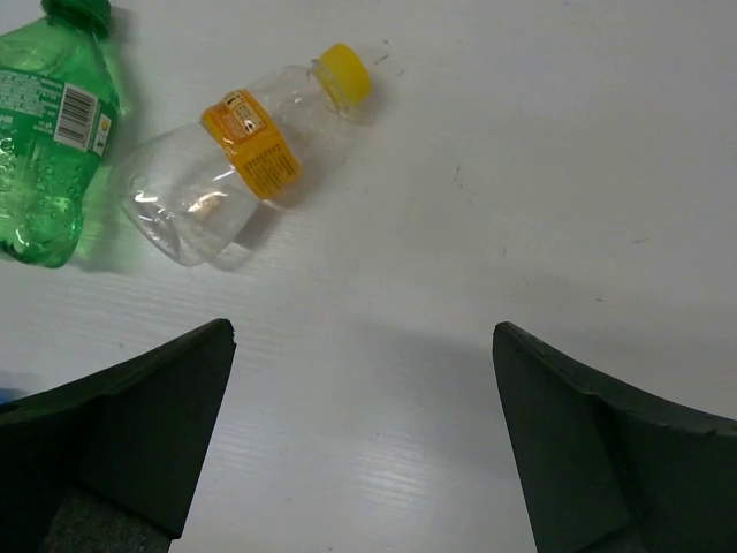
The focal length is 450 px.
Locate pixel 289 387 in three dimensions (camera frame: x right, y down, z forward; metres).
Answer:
(-0.055, 0.071, 0.281)

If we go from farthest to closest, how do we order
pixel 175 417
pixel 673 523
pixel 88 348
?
pixel 88 348
pixel 175 417
pixel 673 523

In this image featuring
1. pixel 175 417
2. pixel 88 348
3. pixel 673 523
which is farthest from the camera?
pixel 88 348

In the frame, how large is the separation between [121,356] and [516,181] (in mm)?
269

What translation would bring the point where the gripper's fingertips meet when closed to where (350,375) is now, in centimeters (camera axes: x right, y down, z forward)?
(-1.2, 4.4, 13.3)

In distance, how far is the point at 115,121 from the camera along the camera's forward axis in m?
0.266

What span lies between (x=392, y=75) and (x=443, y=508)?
27.4cm

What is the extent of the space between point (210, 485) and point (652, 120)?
0.362m

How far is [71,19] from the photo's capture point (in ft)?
0.817

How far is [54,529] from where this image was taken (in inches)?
2.81

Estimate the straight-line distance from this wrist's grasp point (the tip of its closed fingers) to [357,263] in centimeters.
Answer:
13.5

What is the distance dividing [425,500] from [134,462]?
234 mm

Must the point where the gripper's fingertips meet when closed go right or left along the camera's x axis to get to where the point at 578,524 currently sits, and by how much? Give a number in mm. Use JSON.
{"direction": "right", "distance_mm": 44}

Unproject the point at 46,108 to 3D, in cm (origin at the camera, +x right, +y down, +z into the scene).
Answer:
(-16.7, -8.3, 22.5)

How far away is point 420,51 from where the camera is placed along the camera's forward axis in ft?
0.917

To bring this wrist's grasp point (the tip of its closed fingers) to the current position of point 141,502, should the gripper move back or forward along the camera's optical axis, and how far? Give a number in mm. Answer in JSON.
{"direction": "back", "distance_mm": 55}

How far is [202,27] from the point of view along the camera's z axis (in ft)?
0.905

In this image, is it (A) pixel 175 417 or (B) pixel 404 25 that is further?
(B) pixel 404 25

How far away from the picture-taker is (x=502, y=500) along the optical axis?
286 millimetres

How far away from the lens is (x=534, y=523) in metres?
0.109

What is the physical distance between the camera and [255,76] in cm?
27.7

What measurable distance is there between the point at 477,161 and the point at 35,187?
0.244 meters

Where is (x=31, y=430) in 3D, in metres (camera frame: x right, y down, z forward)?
(-0.050, 0.023, 0.065)

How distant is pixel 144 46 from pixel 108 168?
78 millimetres

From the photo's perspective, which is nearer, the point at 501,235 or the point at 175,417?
the point at 175,417

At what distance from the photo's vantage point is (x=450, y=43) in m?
0.280

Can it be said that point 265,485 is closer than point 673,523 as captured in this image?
No
